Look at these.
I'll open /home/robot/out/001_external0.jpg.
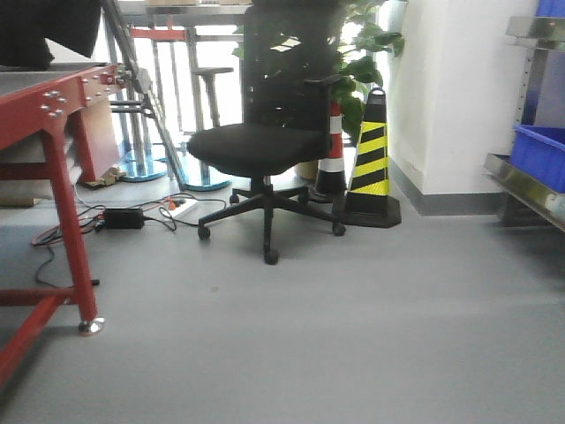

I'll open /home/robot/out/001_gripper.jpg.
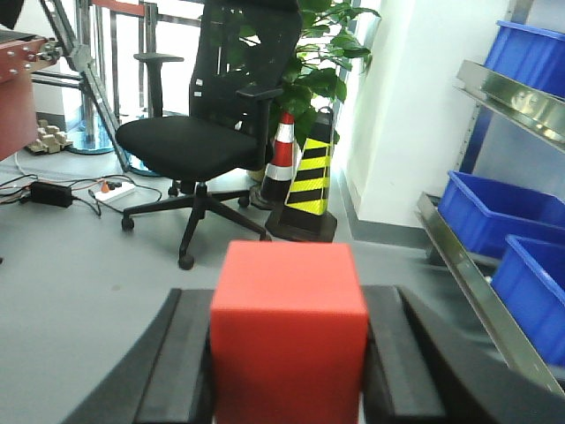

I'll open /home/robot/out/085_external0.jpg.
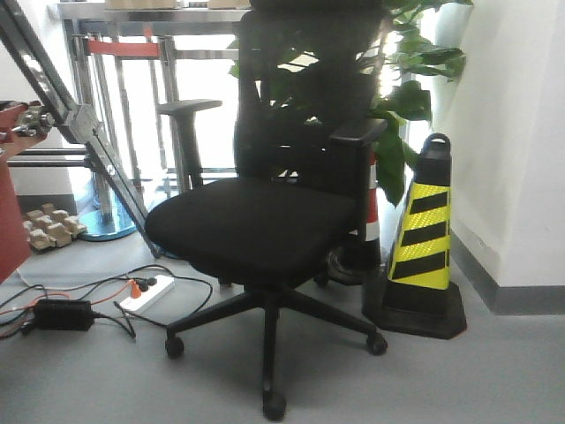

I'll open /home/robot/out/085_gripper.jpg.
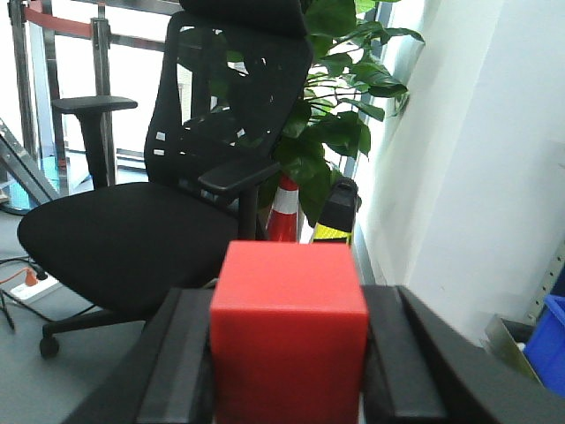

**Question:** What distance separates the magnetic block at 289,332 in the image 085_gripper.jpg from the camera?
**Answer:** around 0.08m

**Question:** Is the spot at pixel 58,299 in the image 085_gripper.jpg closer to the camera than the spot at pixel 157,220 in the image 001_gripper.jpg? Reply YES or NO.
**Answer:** YES

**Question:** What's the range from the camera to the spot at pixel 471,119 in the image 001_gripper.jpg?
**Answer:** around 1.87m

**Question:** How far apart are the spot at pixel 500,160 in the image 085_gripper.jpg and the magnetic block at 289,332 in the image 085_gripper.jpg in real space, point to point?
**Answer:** around 1.18m

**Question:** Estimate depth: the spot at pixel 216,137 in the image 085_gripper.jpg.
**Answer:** around 1.34m

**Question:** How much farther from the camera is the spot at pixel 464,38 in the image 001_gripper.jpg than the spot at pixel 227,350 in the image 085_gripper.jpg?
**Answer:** 1.69m

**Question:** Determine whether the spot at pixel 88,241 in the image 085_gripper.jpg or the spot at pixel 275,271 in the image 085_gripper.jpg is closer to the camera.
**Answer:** the spot at pixel 275,271 in the image 085_gripper.jpg

